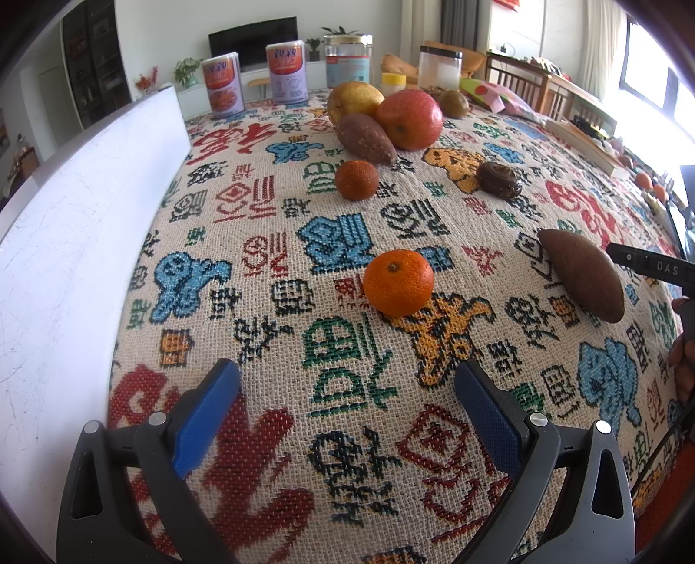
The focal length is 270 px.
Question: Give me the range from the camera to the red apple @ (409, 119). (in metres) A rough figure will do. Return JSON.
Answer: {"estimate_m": 0.20}

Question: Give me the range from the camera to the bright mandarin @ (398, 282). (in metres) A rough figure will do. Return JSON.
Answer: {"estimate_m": 0.12}

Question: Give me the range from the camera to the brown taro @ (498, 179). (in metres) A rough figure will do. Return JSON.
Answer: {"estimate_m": 0.19}

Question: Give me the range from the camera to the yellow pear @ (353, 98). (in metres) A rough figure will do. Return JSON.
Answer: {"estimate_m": 0.23}

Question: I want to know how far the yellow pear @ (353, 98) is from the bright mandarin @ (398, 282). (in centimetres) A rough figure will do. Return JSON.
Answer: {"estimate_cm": 23}

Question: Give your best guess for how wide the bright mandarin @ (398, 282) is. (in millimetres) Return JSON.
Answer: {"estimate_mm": 33}

